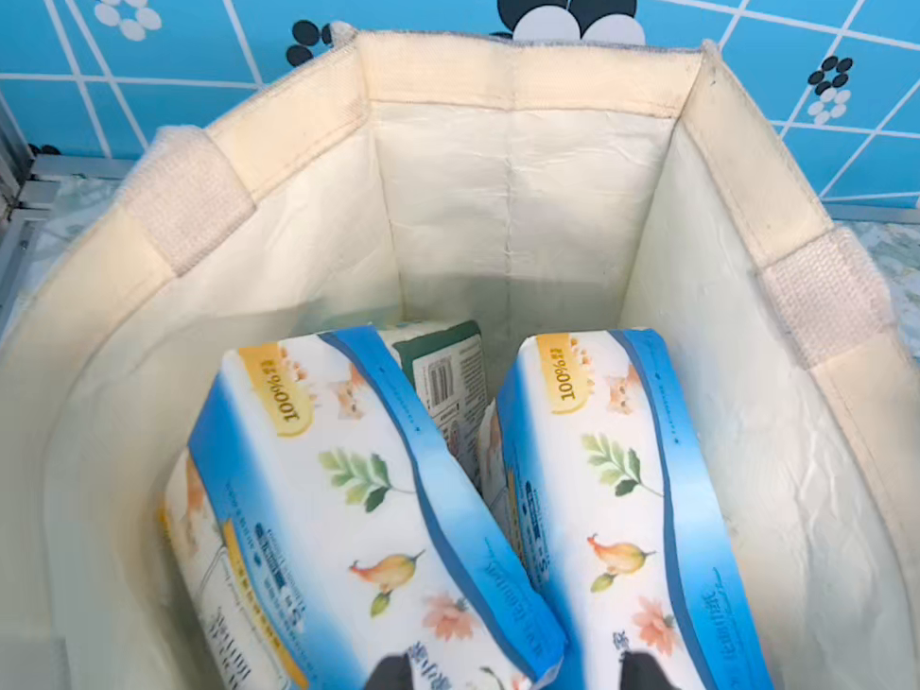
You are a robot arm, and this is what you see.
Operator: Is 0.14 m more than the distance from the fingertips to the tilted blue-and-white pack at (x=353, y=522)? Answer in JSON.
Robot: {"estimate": true}
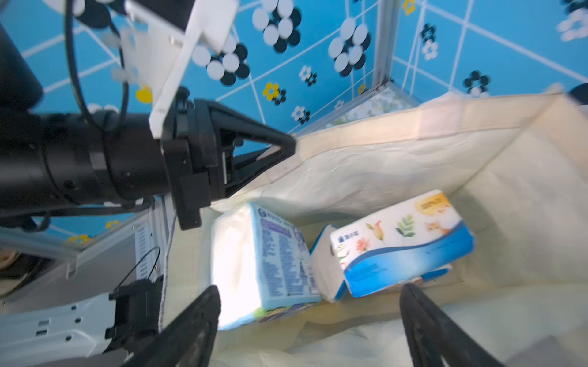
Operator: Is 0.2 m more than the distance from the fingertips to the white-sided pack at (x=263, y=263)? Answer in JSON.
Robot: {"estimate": true}
